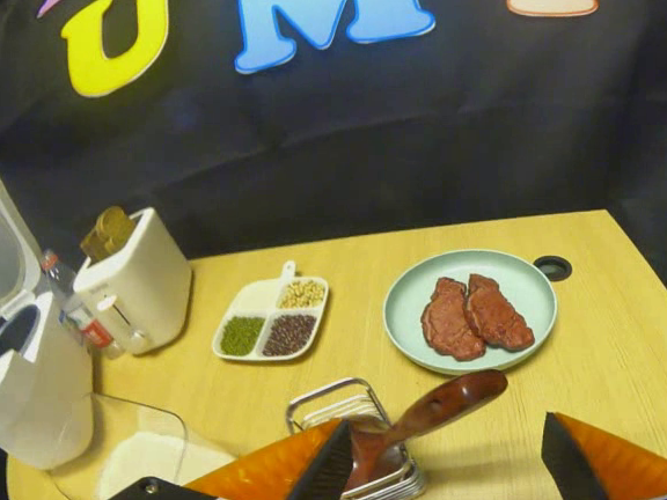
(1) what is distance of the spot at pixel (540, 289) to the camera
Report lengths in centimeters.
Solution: 38.5 centimeters
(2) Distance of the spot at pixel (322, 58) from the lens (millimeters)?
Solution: 548 millimeters
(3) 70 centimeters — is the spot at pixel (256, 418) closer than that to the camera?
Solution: yep
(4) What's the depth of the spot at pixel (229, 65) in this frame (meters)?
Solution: 0.578 meters
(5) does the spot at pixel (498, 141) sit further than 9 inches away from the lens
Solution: yep
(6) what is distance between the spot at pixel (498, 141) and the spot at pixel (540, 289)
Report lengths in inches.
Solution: 12.2 inches
